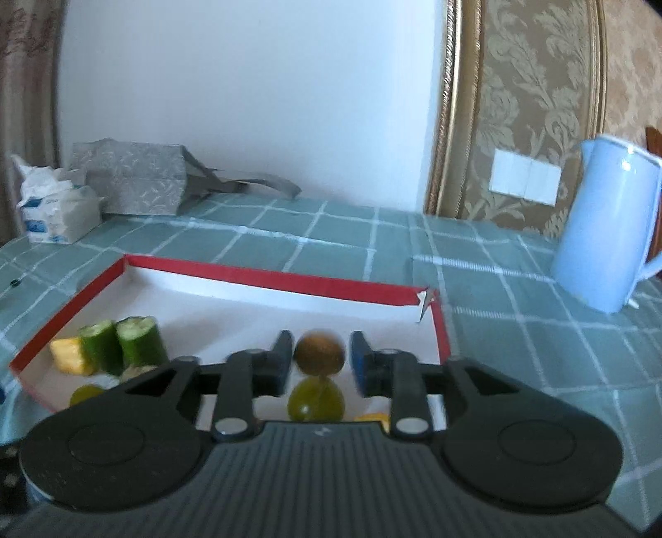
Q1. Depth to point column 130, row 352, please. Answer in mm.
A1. 182 millimetres

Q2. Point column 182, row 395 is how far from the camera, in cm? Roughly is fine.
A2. 7 centimetres

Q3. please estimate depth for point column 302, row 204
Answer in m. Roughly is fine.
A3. 0.54 metres

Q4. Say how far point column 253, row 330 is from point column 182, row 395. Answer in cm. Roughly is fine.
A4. 19 centimetres

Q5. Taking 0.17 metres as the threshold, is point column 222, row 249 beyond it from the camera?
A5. yes

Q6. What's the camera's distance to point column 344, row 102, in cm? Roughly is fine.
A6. 61 centimetres

